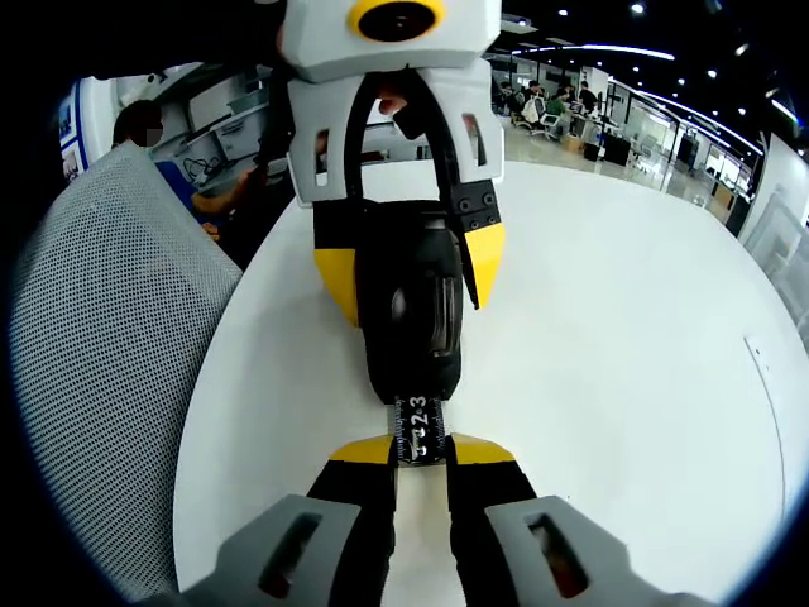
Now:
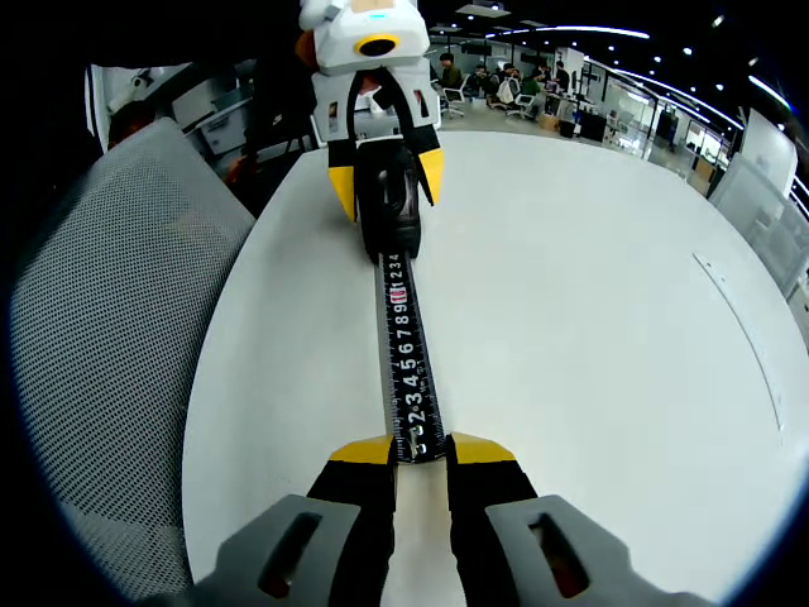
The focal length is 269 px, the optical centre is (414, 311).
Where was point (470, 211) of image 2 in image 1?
[520, 301]
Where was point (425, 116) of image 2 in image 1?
[481, 164]
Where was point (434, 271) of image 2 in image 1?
[468, 420]
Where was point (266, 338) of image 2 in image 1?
[242, 483]
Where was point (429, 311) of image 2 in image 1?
hidden
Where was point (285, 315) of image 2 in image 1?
[262, 457]
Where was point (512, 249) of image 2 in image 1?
[573, 376]
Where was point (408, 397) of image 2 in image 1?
moved
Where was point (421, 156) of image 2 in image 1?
[469, 236]
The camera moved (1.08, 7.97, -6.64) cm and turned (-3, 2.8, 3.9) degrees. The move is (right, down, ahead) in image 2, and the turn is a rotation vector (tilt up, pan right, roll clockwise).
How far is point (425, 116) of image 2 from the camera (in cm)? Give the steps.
Match in image 1: (481, 164)
Lens distortion: too large to triangulate
Depth by eye ≈ 17.2 cm
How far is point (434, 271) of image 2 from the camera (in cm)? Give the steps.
Match in image 1: (468, 420)
Lens distortion: too large to triangulate
Depth by eye ≈ 20.4 cm
